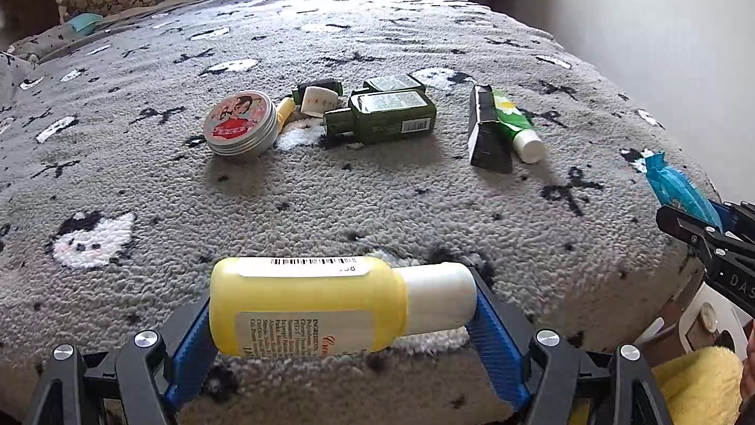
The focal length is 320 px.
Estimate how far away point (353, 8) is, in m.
0.71
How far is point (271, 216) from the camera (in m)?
0.21
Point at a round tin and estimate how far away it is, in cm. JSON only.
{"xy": [240, 124], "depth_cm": 25.0}
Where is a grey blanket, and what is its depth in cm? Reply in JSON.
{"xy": [400, 207], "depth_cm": 22.2}
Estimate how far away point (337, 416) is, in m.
0.15
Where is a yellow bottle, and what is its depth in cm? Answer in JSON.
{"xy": [306, 306], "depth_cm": 8.1}
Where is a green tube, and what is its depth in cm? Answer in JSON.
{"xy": [517, 126], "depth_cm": 27.7}
